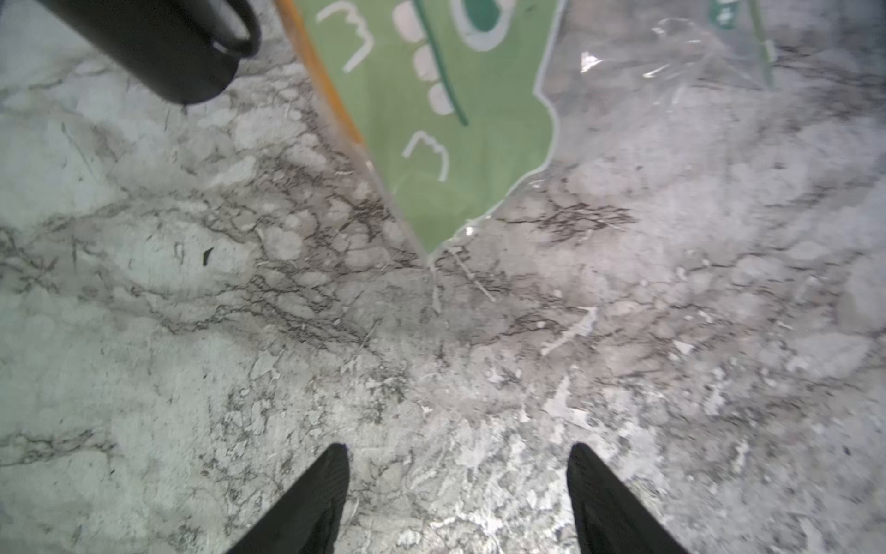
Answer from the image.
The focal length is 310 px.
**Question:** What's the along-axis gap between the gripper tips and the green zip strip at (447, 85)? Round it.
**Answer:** Looking down the gripper's axis, the fingertips are behind the green zip strip at (447, 85) by 0.12 m.

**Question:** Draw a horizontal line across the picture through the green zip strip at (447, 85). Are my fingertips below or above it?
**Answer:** In the picture, the fingertips are below the green zip strip at (447, 85).

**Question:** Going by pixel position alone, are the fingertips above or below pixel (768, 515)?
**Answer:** In the photo, the fingertips are above pixel (768, 515).

